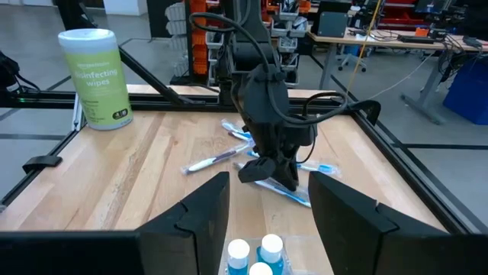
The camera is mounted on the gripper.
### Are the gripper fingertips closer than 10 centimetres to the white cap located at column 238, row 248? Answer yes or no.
no

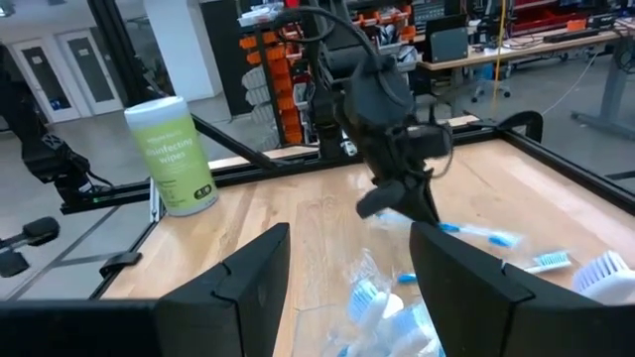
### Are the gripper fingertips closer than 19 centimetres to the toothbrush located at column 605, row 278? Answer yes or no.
yes

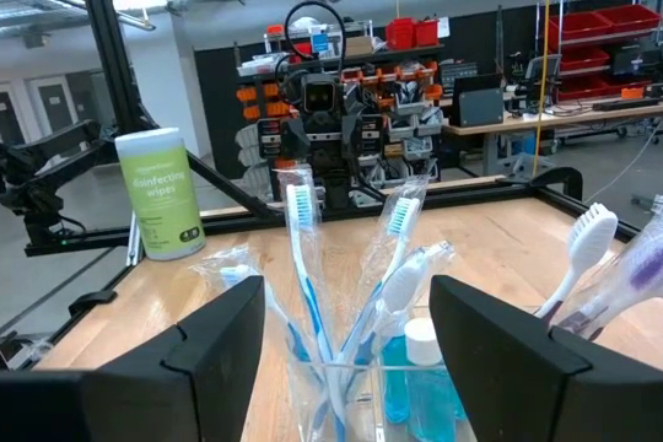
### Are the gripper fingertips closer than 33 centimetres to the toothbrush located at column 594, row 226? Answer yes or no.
yes

